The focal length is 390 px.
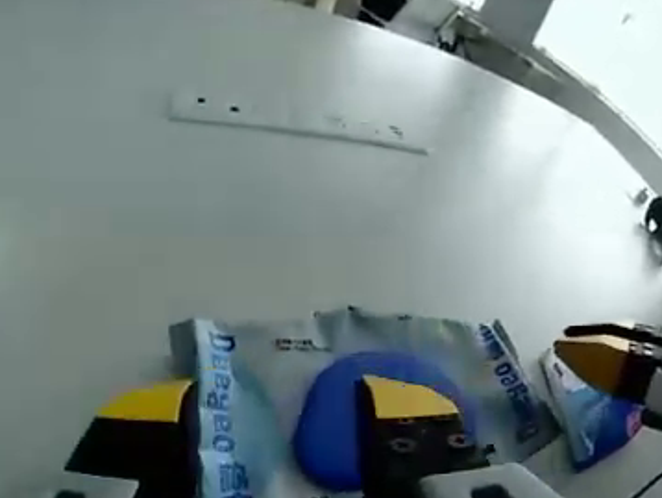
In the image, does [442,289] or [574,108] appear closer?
[442,289]

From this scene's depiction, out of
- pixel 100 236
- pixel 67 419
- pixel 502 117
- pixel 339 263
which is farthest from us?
pixel 502 117

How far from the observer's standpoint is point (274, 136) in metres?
0.348

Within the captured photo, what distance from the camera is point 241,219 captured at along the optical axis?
259mm

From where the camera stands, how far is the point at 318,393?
0.185m

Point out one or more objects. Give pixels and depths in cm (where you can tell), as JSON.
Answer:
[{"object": "white table", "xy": [189, 226], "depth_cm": 23.7}, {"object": "clear packet", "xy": [265, 382]}, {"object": "small blue packet", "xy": [588, 419]}, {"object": "flat white strip", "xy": [298, 123], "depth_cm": 37.9}]

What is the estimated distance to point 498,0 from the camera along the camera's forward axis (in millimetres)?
2439

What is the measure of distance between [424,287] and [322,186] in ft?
0.382

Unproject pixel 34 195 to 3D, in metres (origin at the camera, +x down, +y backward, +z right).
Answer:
(-0.032, -0.199, -0.190)

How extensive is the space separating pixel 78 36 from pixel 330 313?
454 millimetres

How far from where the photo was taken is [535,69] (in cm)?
198.1

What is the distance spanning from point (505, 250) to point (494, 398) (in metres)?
0.186

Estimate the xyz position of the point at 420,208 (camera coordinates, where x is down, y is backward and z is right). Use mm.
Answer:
(-36, -356, 84)

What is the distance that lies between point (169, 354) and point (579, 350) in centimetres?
21.8

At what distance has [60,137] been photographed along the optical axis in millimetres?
240

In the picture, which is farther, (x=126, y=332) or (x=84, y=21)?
(x=84, y=21)

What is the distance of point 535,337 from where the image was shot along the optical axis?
299 millimetres

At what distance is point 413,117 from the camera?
512 mm
